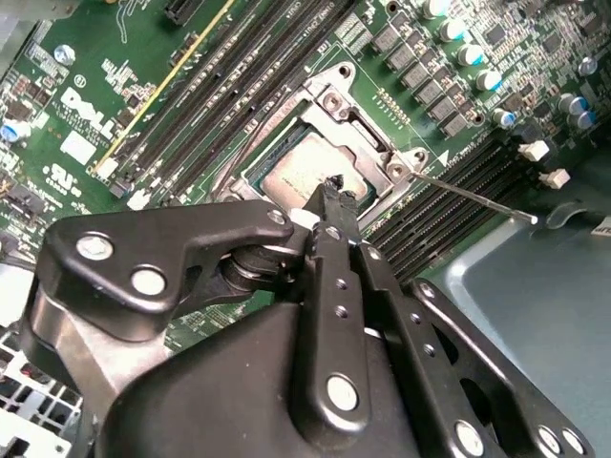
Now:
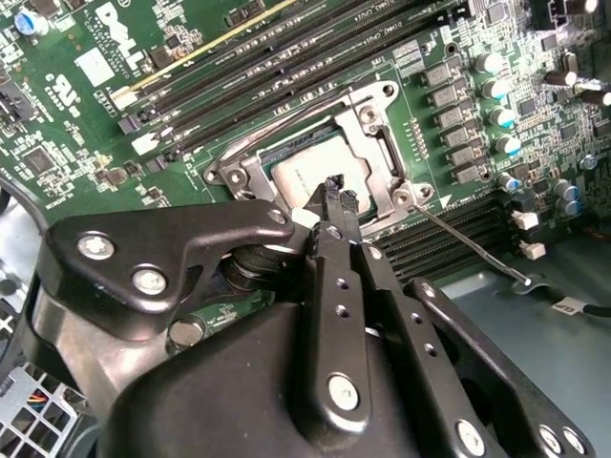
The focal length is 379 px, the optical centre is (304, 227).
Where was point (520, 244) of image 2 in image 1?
[540, 177]
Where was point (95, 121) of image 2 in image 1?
[96, 194]
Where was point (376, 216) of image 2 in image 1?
[377, 196]
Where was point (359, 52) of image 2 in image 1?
[302, 46]
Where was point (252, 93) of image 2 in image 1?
[218, 121]
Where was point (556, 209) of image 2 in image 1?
[569, 127]
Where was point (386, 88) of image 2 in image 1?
[342, 70]
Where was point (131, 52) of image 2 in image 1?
[102, 124]
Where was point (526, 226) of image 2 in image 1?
[537, 157]
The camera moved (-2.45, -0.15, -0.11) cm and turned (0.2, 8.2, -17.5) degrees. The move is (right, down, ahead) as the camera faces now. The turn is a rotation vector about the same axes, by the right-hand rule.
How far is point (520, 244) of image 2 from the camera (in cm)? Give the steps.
Match in image 1: (540, 177)
Lens distortion: small
Without the rotation = (540, 177) rotated by (-0.2, -8.2, 17.5) degrees = (475, 242)
Shift in x = 475 − 520 = -45 px
Pixels from centre = 475 − 304 = 171 px
Depth = (focal length × move right − pixels from centre × move ahead) ÷ shift = (379 × (-2.45) − 171 × (-0.11)) ÷ (-45) = (-928.55 − (-18.81)) ÷ (-45) = -909.74 ÷ (-45) = 20.2 cm
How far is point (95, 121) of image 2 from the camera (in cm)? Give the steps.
Match in image 1: (96, 194)
Lens distortion: small
Without the rotation = (96, 194) rotated by (-0.2, -8.2, 17.5) degrees = (42, 117)
Shift in x = 42 − 95 = -53 px
Pixels from centre = 42 − 304 = -262 px
Depth = (focal length × move right − pixels from centre × move ahead) ÷ shift = (379 × (-2.45) − (-262) × (-0.11)) ÷ (-53) = (-928.55 − 28.82) ÷ (-53) = -957.37 ÷ (-53) = 18.1 cm
